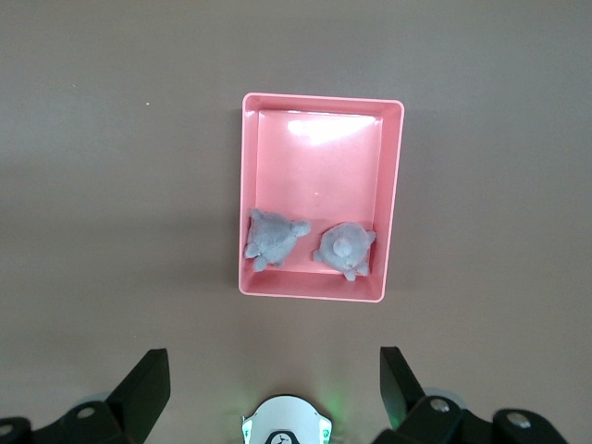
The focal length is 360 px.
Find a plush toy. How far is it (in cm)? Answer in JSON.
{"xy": [272, 238], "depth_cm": 60.2}
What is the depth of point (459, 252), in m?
0.673
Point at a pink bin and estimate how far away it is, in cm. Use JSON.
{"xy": [321, 154], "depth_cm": 64.6}
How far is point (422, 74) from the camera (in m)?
0.608
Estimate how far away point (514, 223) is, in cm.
65.7
